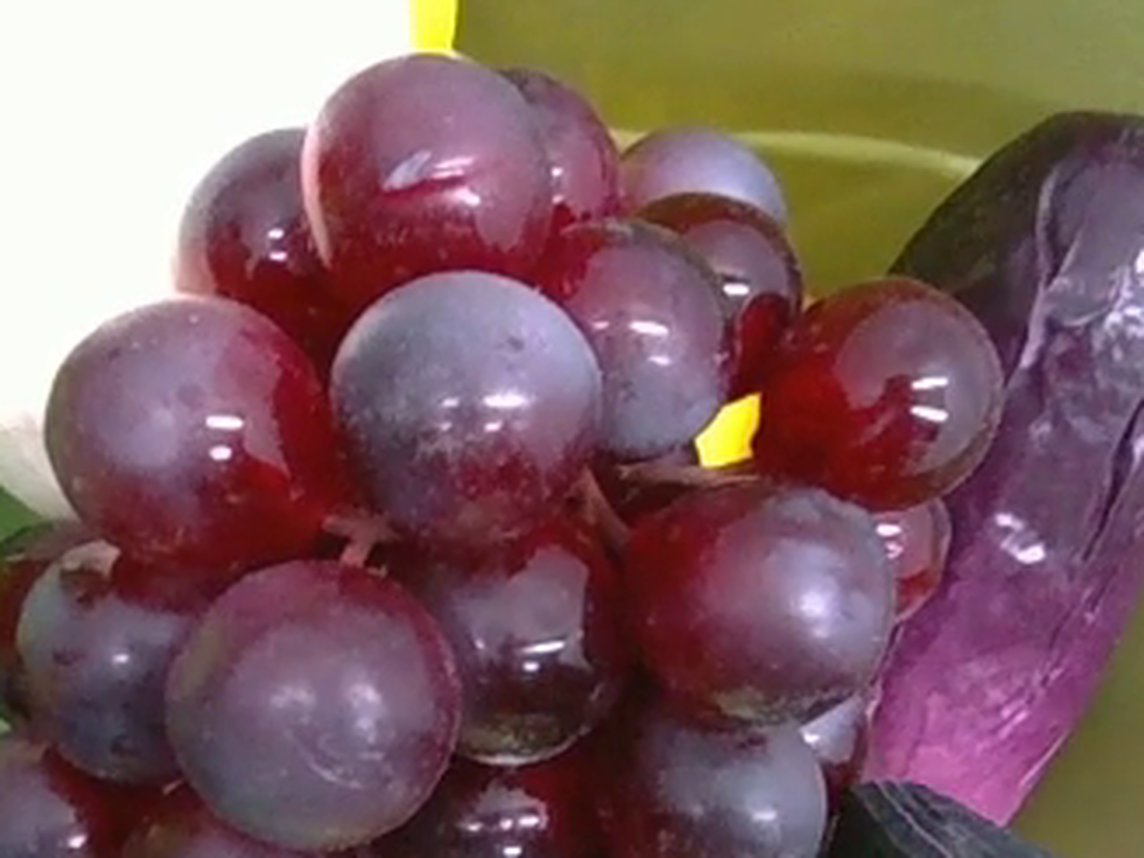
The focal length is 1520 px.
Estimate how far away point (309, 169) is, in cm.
12.0
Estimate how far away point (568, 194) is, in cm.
12.8
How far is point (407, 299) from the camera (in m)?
0.11
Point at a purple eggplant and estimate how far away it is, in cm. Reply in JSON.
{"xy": [1079, 246], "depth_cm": 16.4}
